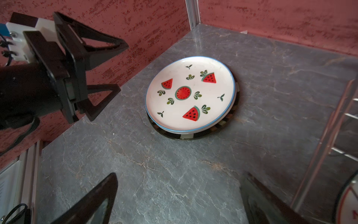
the dark-rimmed plate at pixel 186,136 z-depth (centimetres):
24.5
lateral move to align with the dark-rimmed plate at pixel 186,136 (centimetres):
right 2.0
